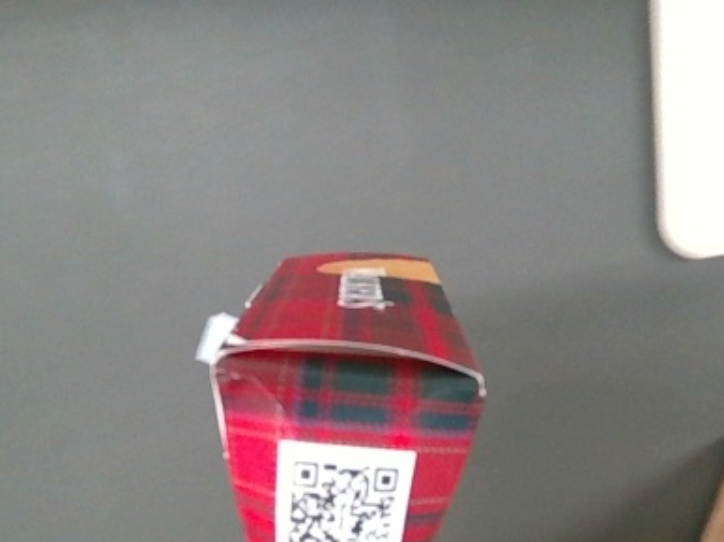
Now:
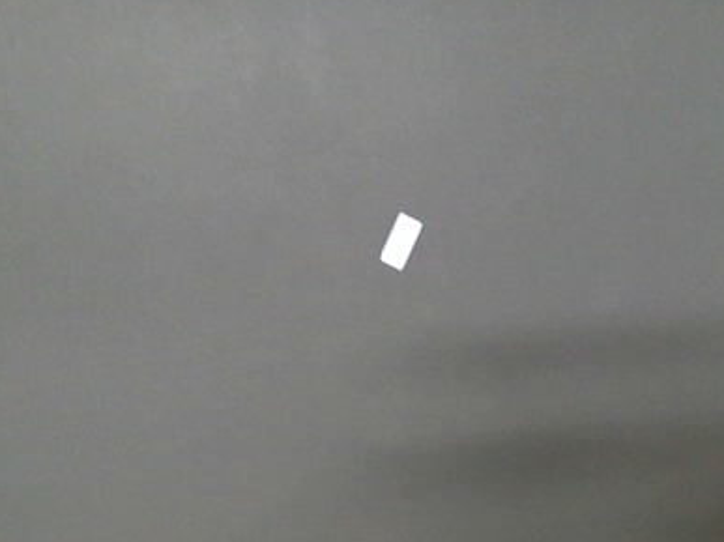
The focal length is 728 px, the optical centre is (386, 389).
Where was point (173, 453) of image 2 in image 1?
[24, 540]
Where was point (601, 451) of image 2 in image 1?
hidden
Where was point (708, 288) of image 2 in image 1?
[504, 361]
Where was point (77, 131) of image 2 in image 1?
out of view
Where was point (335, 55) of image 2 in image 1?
[142, 170]
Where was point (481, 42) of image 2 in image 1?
[277, 154]
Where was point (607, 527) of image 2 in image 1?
out of view
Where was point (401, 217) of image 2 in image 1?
[219, 313]
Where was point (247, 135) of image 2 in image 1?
[66, 245]
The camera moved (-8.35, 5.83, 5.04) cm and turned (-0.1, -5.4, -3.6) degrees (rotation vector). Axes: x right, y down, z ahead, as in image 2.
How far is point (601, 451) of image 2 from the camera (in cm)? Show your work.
Match in image 1: hidden, so can't triangulate
Depth by eye ≈ 57.6 cm
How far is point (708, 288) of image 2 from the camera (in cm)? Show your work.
Match in image 1: (504, 361)
Lens distortion: small
With the camera's turn undone = (504, 361) rotated by (0.1, 5.4, 3.6) degrees = (577, 369)
Parallax in x = 577 - 708 = -131 px
Pixels from centre = 577 - 386 = 191 px
Depth = (focal length * move right - pixels from centre * move ahead) / parallax = (728 * (-8.35) - 191 * 5.04) / (-131) = (-6078.8 - 962.64) / (-131) = -7041.44 / (-131) = 53.8 cm
